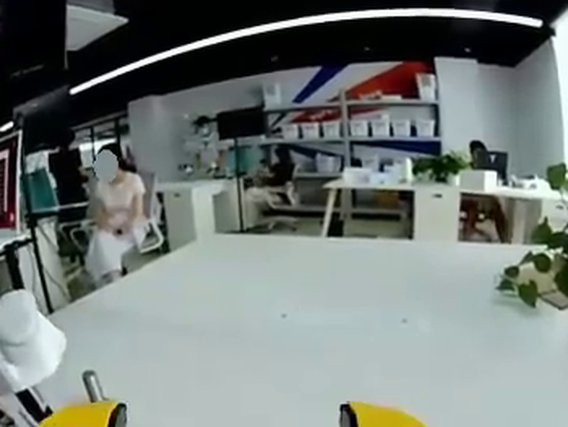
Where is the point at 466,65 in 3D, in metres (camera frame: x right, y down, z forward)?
(3.006, -2.411, 4.596)

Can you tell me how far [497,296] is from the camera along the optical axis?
63.3 cm

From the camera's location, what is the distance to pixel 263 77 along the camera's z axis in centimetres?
584.6

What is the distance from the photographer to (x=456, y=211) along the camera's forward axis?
2.744 meters

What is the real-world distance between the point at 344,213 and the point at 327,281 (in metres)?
4.047

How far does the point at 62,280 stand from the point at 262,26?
11.245 feet

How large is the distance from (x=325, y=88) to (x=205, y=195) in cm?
309.0

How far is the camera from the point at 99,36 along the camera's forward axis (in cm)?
294.9

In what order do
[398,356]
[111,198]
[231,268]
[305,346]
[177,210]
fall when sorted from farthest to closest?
[177,210], [111,198], [231,268], [305,346], [398,356]

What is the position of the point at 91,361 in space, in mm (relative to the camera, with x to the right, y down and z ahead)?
(-298, 230, 440)

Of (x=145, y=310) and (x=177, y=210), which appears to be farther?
(x=177, y=210)

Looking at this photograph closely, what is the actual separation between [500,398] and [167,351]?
0.501 m

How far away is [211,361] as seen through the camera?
0.464 m

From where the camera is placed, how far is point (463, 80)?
15.277 feet

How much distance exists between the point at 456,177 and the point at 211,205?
8.928ft

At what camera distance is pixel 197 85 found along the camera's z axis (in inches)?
238.93

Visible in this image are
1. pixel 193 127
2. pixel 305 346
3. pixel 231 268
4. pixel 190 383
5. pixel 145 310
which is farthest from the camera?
pixel 193 127

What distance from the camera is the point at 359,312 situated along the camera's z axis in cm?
61.0

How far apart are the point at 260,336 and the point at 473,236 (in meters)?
3.885

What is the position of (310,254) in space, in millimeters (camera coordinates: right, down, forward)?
(79, 117, 996)

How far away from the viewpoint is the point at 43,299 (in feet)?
5.830

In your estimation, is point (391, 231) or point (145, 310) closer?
point (145, 310)
